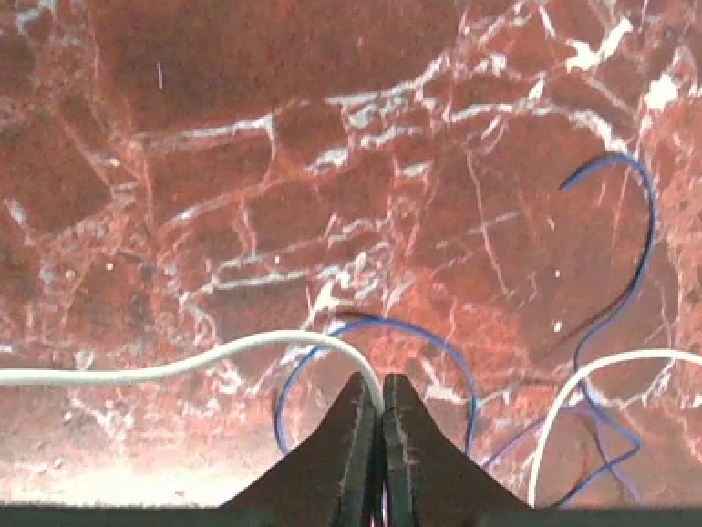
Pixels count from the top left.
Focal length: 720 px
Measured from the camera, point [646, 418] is 35.4 cm away.
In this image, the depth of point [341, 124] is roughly 26.7 cm.
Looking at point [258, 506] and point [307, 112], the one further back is point [307, 112].
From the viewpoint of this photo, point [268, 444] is 26.9 cm away.
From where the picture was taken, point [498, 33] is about 29.2 cm away.
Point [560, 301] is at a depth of 32.1 cm.
